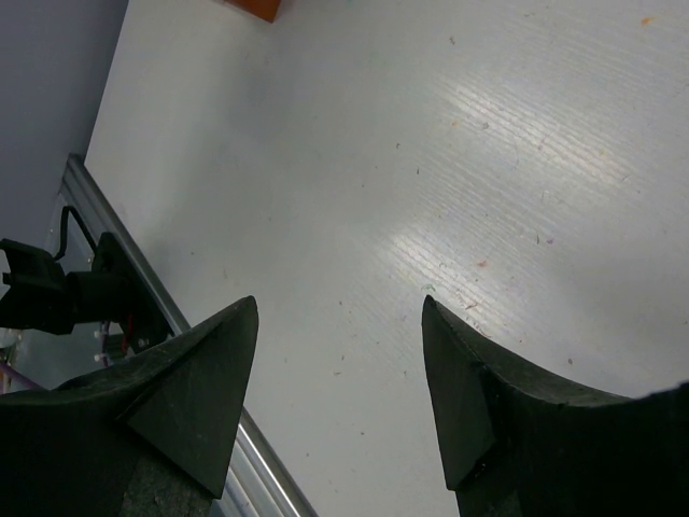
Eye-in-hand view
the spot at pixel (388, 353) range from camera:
31cm
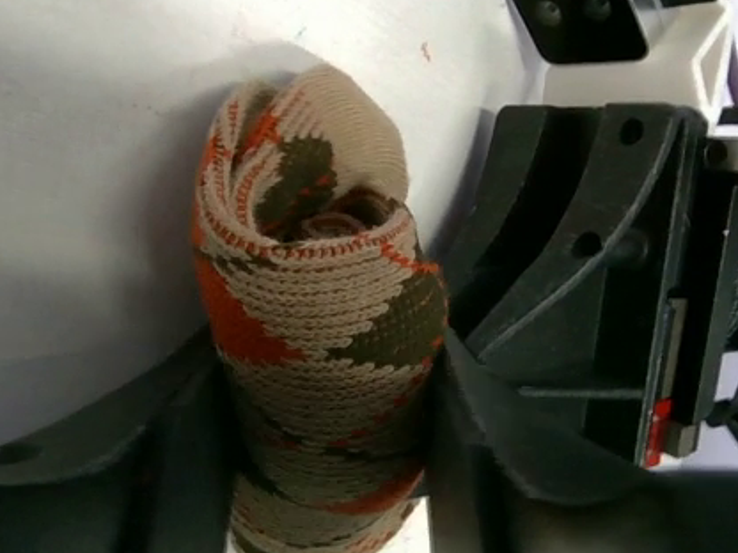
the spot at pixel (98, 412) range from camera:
9cm
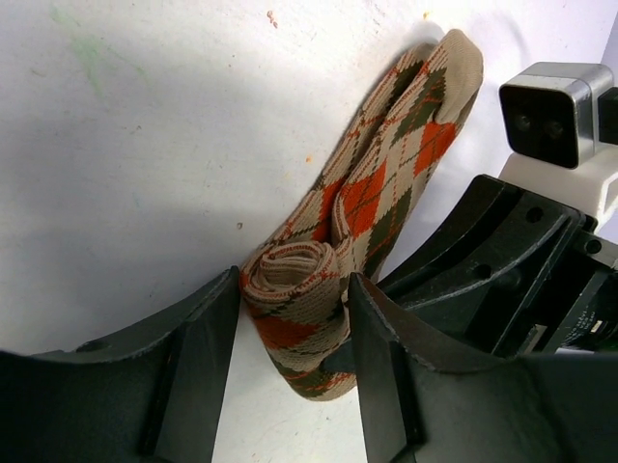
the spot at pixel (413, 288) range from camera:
17cm
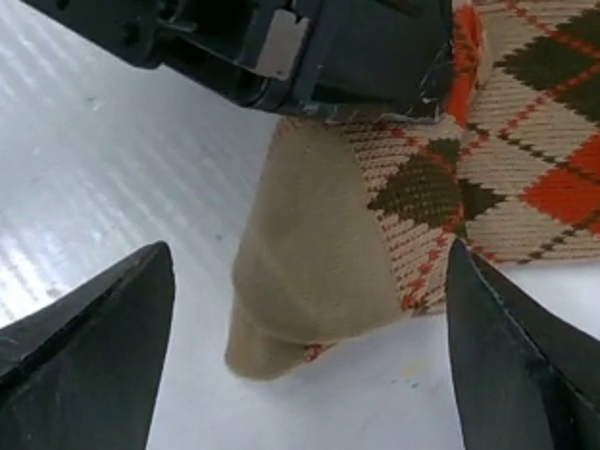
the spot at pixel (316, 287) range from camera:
18cm
